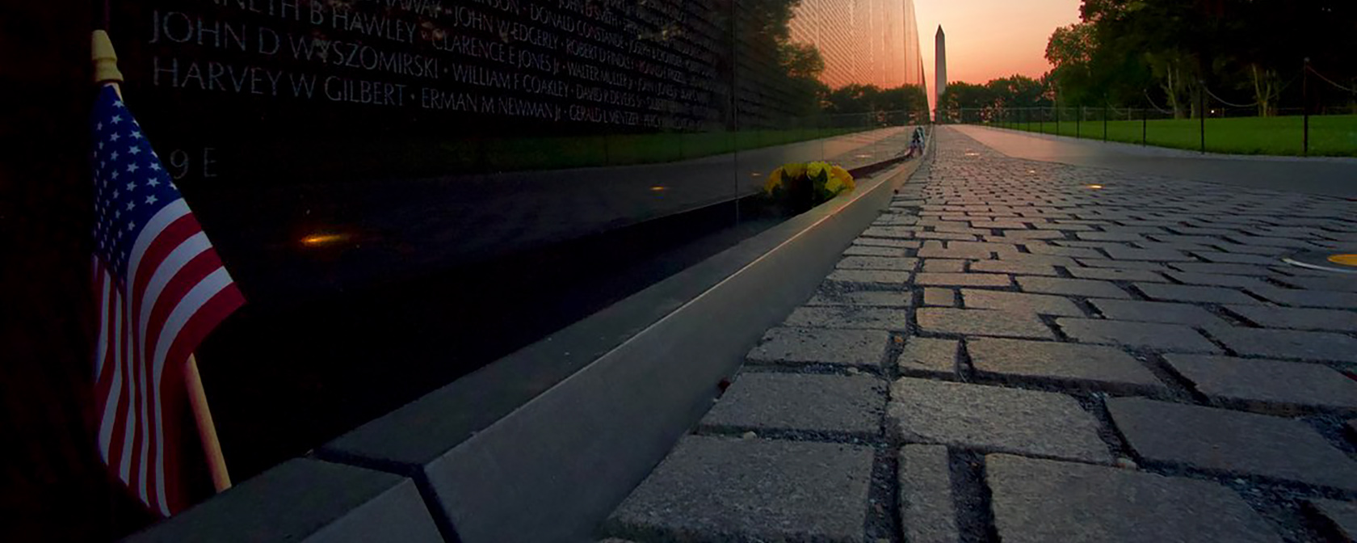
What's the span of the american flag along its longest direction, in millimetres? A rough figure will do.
222 mm

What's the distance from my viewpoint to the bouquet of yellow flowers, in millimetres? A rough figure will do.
2216 mm

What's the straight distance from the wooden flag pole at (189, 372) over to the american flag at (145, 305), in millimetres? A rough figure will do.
41 mm

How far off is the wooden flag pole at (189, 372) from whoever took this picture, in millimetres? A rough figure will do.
458 mm

